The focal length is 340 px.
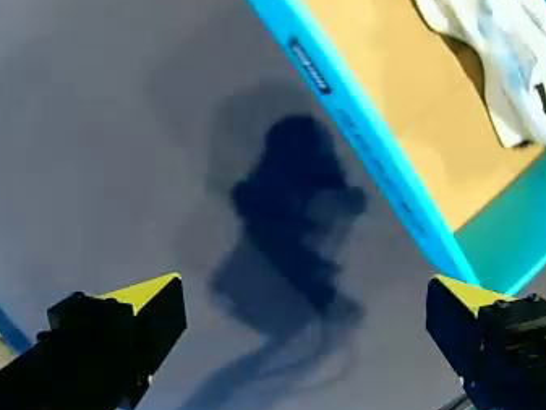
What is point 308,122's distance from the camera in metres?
0.34

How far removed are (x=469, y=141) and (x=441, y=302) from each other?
1.022 feet

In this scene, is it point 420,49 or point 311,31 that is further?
point 420,49

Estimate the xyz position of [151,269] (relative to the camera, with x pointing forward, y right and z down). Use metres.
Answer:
(0.384, -0.145, 0.080)

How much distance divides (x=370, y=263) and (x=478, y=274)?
0.422 feet

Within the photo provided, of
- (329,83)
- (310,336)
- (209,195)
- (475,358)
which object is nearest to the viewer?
(475,358)

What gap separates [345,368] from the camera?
43.0 cm

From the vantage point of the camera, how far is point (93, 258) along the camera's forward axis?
38.1 centimetres

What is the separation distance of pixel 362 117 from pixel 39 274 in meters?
0.46

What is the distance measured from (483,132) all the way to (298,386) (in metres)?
0.42

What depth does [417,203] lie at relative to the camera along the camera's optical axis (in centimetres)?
23.4

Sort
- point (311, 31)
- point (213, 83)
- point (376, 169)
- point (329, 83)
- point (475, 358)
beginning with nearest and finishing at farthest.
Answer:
point (475, 358)
point (311, 31)
point (329, 83)
point (376, 169)
point (213, 83)

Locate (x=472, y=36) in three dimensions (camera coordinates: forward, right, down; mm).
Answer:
(260, 193, -160)

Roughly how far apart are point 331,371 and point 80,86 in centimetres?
47.8

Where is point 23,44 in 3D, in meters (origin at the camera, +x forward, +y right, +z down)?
(0.308, -0.323, -0.182)

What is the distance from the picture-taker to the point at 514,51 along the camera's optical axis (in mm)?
222

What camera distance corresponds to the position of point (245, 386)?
43.7cm

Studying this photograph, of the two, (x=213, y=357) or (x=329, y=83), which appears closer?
(x=329, y=83)

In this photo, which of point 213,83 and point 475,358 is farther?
point 213,83

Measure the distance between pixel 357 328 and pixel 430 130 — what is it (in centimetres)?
26.0

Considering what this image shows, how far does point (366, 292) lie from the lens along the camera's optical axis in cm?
39.6

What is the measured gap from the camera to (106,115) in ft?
1.10

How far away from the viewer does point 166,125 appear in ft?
1.11
